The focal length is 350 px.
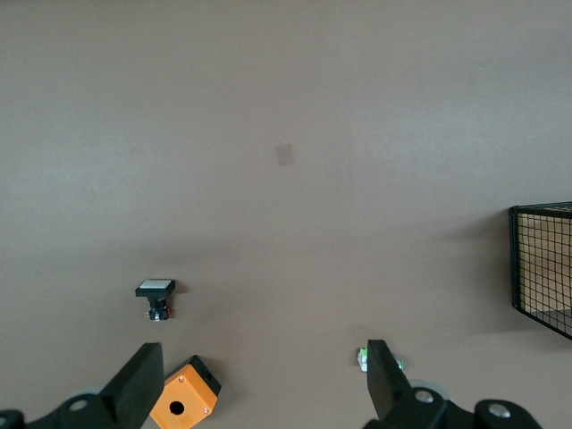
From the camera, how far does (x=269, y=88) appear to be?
51.0cm

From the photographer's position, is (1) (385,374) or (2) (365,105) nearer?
(1) (385,374)

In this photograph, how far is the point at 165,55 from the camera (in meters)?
0.510

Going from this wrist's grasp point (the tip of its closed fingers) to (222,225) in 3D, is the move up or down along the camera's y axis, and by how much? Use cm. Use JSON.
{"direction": "up", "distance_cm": 5.1}

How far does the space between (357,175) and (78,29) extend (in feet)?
1.539

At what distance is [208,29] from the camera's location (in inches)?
19.84

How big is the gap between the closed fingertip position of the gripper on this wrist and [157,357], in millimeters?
49

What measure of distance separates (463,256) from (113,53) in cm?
60.9

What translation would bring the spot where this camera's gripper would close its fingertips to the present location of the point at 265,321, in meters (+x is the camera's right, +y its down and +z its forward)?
(-0.026, 0.100, 0.380)

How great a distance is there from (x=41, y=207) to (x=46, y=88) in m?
0.182

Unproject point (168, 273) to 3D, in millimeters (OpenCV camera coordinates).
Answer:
(-189, 86, 543)

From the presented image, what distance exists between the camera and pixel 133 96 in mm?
517

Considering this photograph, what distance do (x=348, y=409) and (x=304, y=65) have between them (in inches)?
21.22

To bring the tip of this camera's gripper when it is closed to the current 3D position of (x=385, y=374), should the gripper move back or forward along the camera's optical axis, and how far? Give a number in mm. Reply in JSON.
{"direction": "back", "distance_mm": 44}

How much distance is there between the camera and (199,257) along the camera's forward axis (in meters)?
0.538

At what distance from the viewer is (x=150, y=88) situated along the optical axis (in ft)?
1.690

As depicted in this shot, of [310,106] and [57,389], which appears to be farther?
[57,389]

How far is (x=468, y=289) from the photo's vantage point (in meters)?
0.529

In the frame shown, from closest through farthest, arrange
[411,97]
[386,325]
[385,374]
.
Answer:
1. [385,374]
2. [411,97]
3. [386,325]

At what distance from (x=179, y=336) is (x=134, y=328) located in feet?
0.241

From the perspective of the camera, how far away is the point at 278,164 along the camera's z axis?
0.520 metres

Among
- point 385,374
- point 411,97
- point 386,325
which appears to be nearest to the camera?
point 385,374

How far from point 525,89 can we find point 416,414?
56.2cm

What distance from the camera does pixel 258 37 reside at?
1.650ft

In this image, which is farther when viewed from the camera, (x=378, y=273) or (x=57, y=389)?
(x=57, y=389)

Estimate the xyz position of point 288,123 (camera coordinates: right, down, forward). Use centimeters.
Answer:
(-0.1, -14.0, 51.4)

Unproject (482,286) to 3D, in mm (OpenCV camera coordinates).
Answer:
(297, 104, 528)
